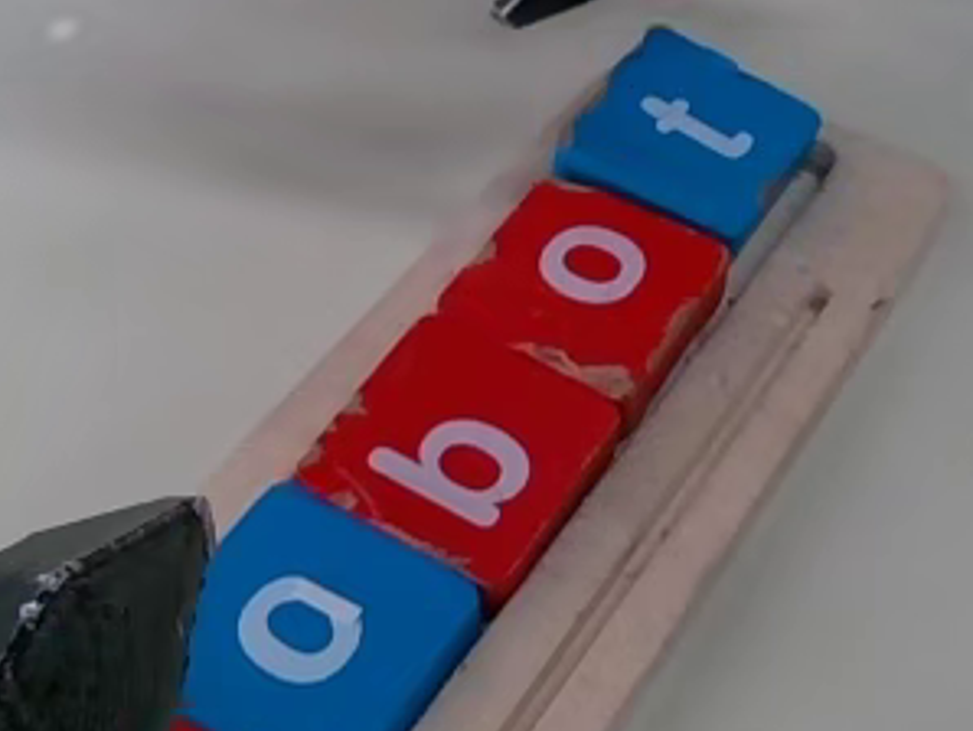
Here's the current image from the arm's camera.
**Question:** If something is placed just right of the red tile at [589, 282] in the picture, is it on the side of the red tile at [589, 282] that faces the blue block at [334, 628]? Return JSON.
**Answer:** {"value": "no"}

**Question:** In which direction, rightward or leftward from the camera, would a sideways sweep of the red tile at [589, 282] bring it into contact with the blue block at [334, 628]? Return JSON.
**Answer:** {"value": "leftward"}

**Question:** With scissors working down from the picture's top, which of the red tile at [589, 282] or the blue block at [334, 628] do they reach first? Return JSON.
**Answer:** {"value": "the red tile"}

